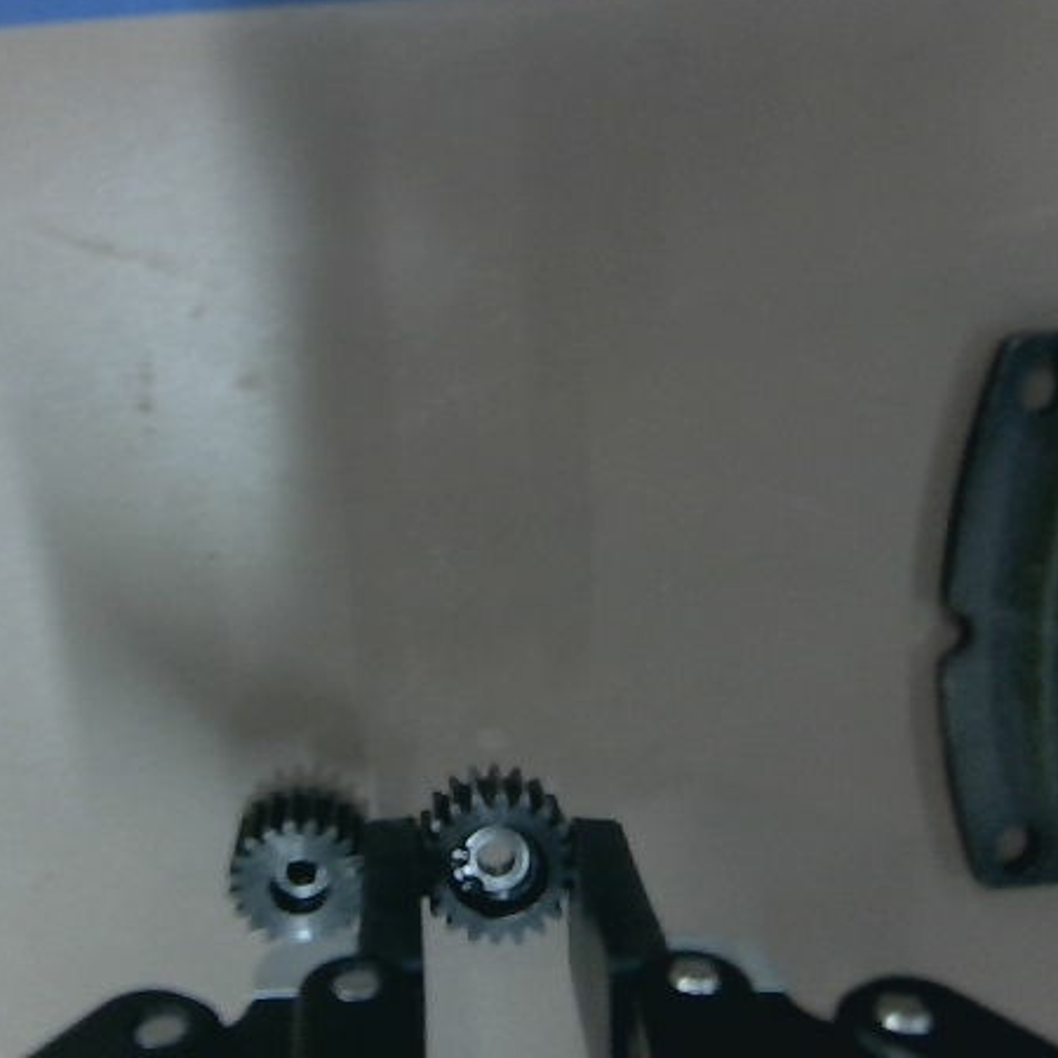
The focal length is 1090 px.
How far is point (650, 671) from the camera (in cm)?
16.7
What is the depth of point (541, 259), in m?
0.15
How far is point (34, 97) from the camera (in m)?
0.14
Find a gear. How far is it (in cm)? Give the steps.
Location: (499, 833)
Opposite edges: (490, 770), (507, 933)
Size in the image = √((507 - 490)² + (933 - 770)²) = 164 px
Actual size ≈ 2.2 cm
Distance from the camera = focal length × actual size / size in the image = 1090 × 2.2 / 164 = 14.6 cm
